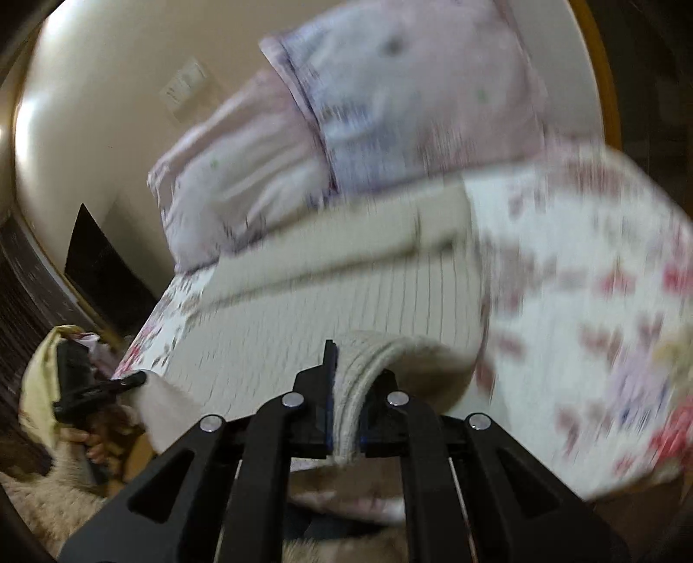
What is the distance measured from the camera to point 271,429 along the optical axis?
65mm

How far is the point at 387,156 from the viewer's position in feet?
1.37

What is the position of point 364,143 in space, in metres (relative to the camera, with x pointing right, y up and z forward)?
(0.033, 0.241, 0.417)

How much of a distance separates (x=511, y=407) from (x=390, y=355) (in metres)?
0.12

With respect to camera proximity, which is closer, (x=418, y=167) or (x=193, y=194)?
(x=418, y=167)

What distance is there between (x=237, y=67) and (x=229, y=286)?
0.51 m

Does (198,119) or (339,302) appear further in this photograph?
(198,119)

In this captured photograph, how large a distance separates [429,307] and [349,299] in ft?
0.30

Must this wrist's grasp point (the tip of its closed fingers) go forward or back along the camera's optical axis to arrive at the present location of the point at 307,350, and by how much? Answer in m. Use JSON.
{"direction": "forward", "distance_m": 0.140}

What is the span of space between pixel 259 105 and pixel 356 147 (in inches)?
8.39

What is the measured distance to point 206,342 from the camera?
0.37 metres

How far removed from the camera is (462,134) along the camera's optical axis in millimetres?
351

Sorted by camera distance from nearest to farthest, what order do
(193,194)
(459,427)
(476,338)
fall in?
(459,427) < (476,338) < (193,194)

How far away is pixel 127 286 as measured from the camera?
2.887 feet

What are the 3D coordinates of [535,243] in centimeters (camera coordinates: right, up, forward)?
(20.4, 4.2, 23.3)

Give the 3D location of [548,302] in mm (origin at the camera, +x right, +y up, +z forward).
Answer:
(177, -18, 184)

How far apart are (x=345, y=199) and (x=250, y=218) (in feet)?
0.66

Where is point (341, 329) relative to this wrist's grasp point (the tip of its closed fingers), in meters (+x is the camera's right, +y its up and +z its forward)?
(-0.006, -0.011, 0.143)

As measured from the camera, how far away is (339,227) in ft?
1.43

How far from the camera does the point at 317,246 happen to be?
42.0 cm

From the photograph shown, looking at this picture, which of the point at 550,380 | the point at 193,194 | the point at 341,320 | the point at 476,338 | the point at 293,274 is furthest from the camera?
the point at 193,194

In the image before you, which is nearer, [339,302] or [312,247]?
[339,302]

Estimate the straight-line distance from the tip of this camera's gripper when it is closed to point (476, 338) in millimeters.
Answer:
128

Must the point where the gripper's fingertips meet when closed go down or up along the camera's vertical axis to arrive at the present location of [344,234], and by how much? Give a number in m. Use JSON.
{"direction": "up", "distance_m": 0.111}

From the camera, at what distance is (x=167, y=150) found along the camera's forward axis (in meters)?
0.59

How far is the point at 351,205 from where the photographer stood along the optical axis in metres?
0.46

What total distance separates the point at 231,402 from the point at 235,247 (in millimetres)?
409
